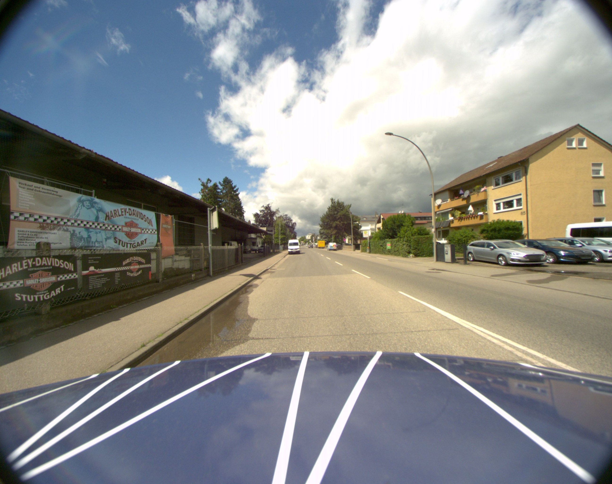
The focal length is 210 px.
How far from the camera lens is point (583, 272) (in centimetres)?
985

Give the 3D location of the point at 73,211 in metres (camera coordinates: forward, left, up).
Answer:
(5.27, 5.74, 0.80)

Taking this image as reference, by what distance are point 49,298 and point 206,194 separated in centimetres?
6320

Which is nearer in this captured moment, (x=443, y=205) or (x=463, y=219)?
(x=463, y=219)

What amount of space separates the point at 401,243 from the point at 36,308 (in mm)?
23190

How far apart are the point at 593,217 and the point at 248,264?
33192 millimetres

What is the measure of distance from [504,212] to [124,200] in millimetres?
33533

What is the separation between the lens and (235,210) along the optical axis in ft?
251

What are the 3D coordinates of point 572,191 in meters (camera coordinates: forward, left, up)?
(20.78, -25.68, 5.12)

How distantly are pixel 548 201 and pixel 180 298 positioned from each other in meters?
31.1

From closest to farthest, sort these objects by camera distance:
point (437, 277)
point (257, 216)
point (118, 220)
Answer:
point (118, 220), point (437, 277), point (257, 216)

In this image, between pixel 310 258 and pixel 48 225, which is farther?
pixel 310 258

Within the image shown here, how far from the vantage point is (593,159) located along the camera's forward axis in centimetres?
2090

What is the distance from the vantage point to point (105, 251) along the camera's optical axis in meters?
6.11

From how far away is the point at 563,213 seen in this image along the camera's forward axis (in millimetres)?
20746

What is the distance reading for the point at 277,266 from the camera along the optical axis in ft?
58.7

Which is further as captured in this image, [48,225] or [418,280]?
[418,280]

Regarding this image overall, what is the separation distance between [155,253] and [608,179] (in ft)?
123

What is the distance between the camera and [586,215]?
20.9 metres

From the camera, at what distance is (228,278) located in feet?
35.1

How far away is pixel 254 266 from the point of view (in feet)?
56.1

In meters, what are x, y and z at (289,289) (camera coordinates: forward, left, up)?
(8.34, 0.68, -1.75)

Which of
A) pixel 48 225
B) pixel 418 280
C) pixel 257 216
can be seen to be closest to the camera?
pixel 48 225
